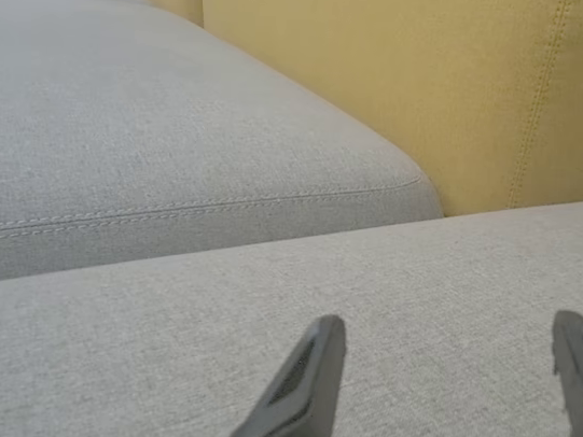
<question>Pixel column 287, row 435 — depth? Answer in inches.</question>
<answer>I'd estimate 3.0 inches.</answer>
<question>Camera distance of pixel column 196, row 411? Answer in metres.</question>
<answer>It's 0.176 metres away.</answer>
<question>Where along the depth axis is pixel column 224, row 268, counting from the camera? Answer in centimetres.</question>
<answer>About 27.6 centimetres from the camera.</answer>
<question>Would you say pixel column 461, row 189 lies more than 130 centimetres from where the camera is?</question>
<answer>No.</answer>
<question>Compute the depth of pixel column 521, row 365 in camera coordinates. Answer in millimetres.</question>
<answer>The camera is 190 millimetres from pixel column 521, row 365.</answer>
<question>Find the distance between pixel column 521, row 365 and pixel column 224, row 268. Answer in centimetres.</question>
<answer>Approximately 15.1 centimetres.</answer>
